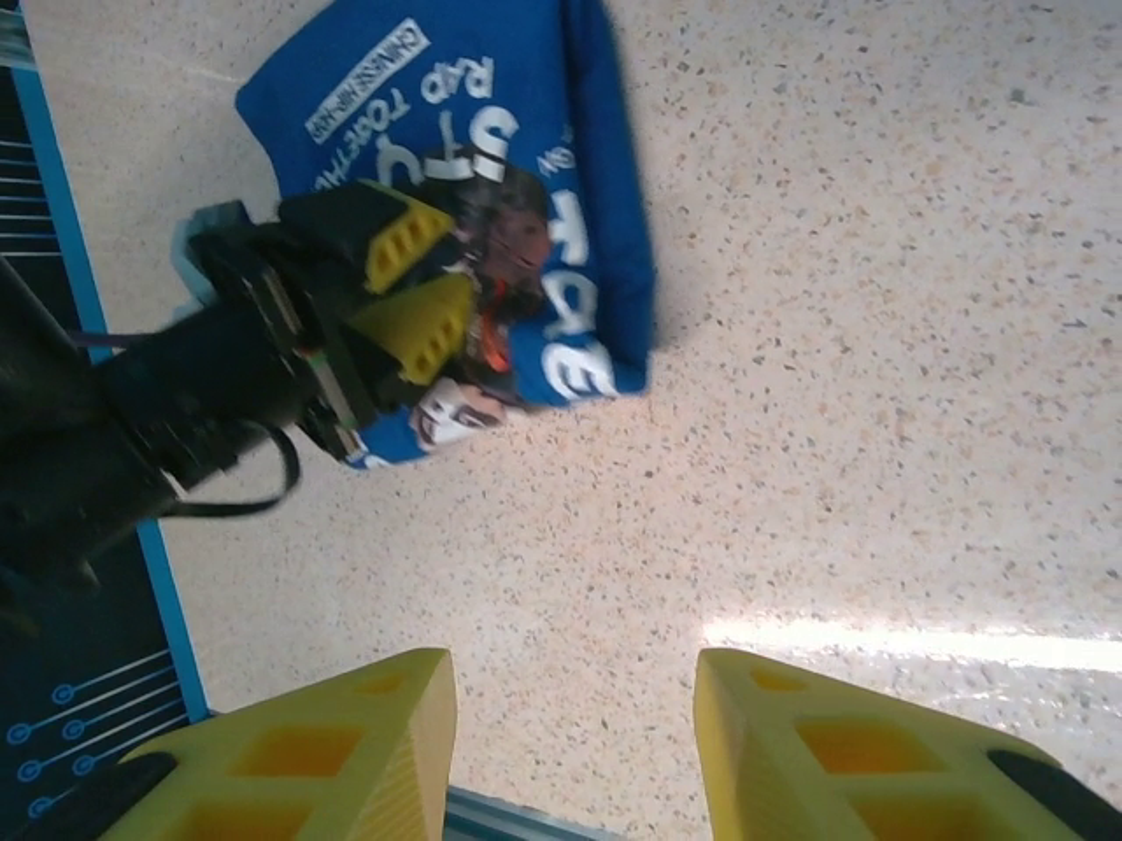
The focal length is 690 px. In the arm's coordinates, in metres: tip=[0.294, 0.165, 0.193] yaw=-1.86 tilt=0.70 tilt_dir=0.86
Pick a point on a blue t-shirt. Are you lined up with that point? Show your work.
Blue t-shirt: at (596, 211)
Spot straight below the gripper: (895, 443)
Offset right in the picture ~ -0.115 m
Offset up in the picture ~ 0.085 m
Picture right, in the arm's axes = (cos(yaw), sin(yaw)) = (cos(-1.86), sin(-1.86)) = (-0.285, -0.958)
Picture up, in the arm's axes = (-sin(yaw), cos(yaw)) = (0.958, -0.285)
Move = offset right * picture right + offset up * picture up = -0.115 * (-0.285, -0.958) + 0.085 * (0.958, -0.285) = (0.114, 0.086) m
Target = tip + move = (0.294, 0.165) + (0.114, 0.086) = (0.408, 0.251) m
Length of the move = sqrt(0.114**2 + 0.086**2) = 0.143 m
Lined up (within 0.02 m)? 0.143 >= 0.02, so no
